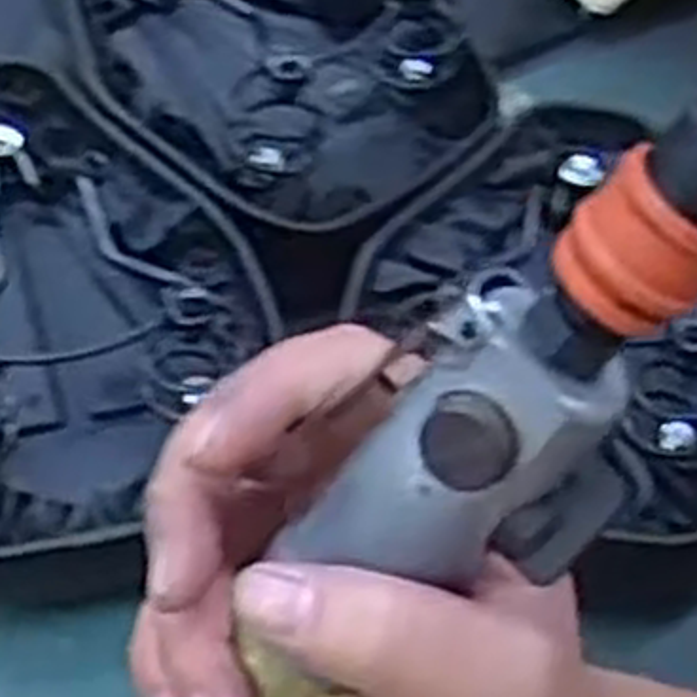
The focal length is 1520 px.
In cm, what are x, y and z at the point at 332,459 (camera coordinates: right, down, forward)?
(-0.4, 2.6, 36.0)

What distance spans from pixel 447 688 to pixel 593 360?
0.246 ft

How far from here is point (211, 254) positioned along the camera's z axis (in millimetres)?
680

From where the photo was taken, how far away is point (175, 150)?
28.68 inches

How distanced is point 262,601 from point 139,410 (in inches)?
13.16

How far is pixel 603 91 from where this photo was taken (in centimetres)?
87.9

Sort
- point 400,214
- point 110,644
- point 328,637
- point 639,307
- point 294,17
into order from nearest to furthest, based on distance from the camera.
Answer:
point 639,307, point 328,637, point 110,644, point 400,214, point 294,17

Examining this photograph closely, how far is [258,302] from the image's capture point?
2.234 feet

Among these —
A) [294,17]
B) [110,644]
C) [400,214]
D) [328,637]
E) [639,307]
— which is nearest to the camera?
[639,307]

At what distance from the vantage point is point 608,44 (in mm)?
886

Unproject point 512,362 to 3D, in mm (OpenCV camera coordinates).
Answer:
(31, 3, 297)

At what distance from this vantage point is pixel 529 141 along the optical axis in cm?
75.9

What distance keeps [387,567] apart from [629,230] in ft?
0.30

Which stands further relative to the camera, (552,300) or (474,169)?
(474,169)

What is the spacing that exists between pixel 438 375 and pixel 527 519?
0.03 meters

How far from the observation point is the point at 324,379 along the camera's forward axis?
13.12 inches

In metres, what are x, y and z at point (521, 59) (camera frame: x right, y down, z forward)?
(0.099, -0.166, 0.881)

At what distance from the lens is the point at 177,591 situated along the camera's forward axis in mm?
334

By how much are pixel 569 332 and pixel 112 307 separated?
1.394 feet

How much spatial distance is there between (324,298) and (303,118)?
0.09 metres

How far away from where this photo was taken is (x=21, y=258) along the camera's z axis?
27.36 inches

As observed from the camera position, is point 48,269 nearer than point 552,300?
No

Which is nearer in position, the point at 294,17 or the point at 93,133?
the point at 93,133
